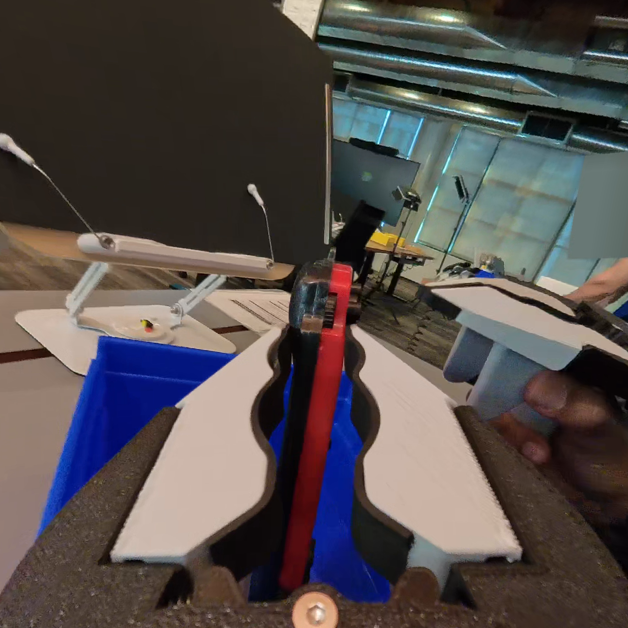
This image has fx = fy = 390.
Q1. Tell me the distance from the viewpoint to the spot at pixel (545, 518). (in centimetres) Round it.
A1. 6 centimetres or so.

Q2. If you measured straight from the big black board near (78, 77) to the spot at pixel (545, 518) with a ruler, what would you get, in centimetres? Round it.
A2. ~43 centimetres

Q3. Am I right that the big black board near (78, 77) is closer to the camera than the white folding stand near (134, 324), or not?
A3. Yep

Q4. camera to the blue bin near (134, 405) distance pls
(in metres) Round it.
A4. Roughly 0.29 metres.

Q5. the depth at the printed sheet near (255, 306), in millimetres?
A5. 799 millimetres or so.

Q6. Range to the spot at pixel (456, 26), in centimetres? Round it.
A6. That's 433 centimetres.

